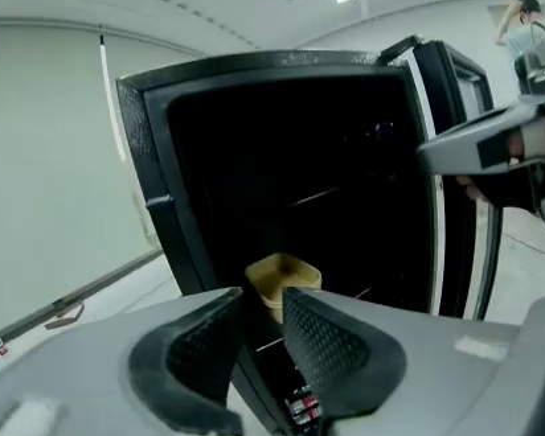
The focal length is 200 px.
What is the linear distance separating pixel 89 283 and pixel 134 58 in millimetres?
2023

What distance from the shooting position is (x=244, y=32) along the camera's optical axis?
2.19 meters

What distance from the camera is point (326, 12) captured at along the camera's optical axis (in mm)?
2012

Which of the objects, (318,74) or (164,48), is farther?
(164,48)

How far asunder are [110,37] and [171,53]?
0.73 meters

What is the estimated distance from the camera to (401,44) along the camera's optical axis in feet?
0.61

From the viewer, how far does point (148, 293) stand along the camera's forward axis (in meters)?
1.03

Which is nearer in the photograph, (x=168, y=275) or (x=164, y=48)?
(x=168, y=275)

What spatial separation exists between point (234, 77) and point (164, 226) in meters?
0.14

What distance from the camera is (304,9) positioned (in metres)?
1.91

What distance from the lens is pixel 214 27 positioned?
1855mm

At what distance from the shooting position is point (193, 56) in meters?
1.91

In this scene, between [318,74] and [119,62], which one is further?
[119,62]

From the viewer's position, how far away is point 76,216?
103.9cm

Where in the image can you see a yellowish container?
(282, 278)

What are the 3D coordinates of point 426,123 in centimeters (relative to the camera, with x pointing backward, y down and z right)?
(-23.0, -12.9, 22.5)

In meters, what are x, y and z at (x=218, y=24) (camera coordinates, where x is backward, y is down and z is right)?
(-1.858, -2.550, -0.675)

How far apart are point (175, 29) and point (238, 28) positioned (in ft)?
3.54
